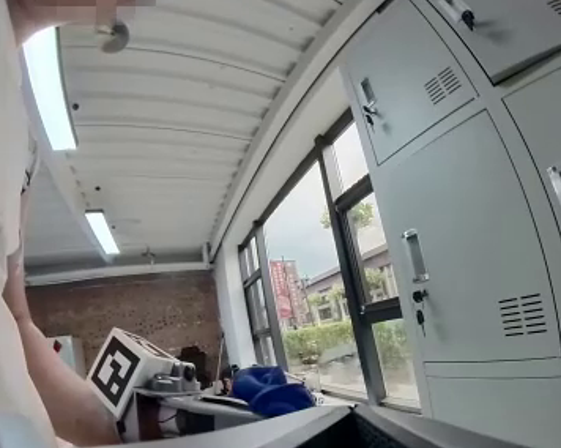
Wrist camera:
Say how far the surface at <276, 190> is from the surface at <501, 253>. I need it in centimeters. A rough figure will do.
About 275 centimeters.

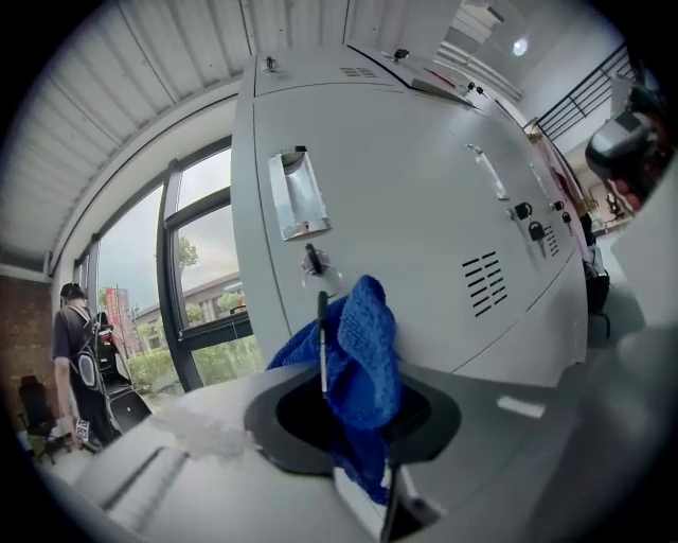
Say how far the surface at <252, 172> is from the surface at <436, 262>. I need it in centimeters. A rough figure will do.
About 21 centimeters.

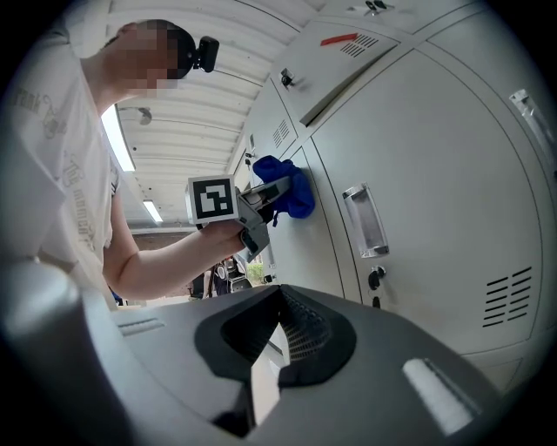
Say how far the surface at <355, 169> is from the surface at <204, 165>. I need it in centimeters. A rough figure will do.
About 262 centimeters.

